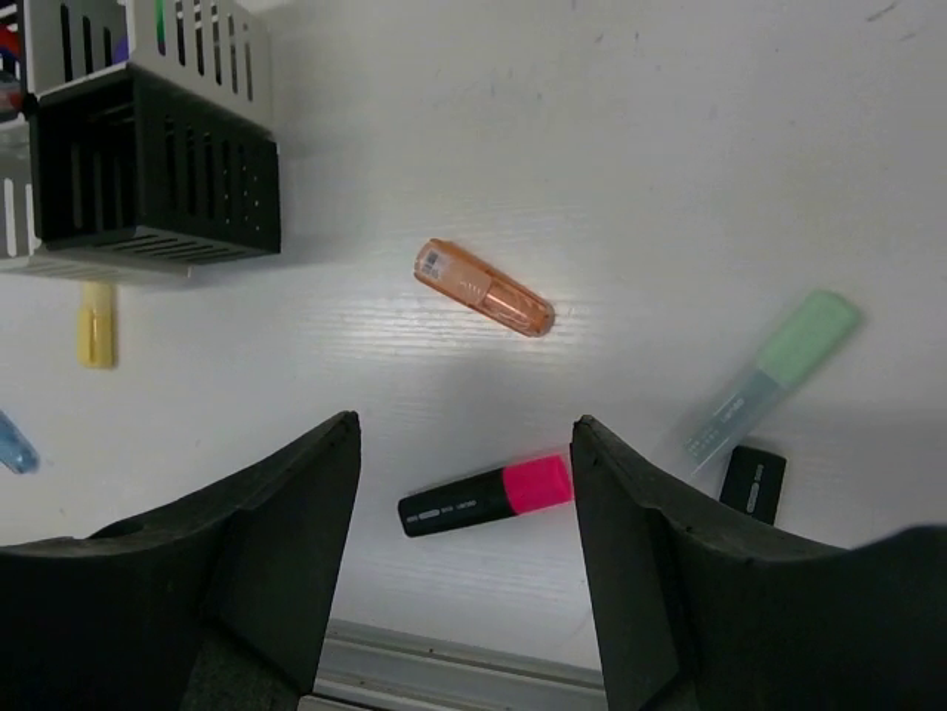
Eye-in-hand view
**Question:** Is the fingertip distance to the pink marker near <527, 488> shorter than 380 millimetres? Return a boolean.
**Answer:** true

